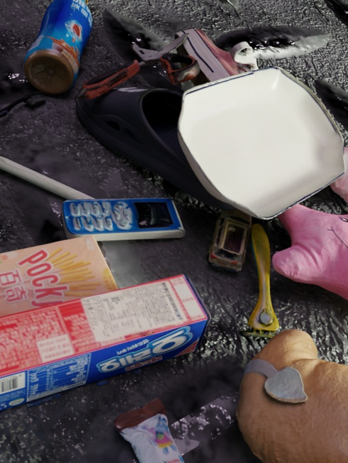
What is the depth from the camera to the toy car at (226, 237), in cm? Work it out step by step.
Edges: (238, 209), (223, 269)
Actual size across the view ≈ 6.7 cm
Size in the image = sqrt((238 - 223)^2 + (269 - 209)^2) = 62 px
Focal length ≈ 590 px
Depth = focal length * actual size / size in the image = 590 * 6.7 / 62 = 63.8 cm
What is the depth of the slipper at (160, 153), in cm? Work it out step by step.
Edges: (78, 118), (233, 207)
Actual size across the view ≈ 21.1 cm
Size in the image = sqrt((233 - 78)^2 + (207 - 118)^2) = 179 px
Depth = focal length * actual size / size in the image = 590 * 21.1 / 179 = 69.5 cm
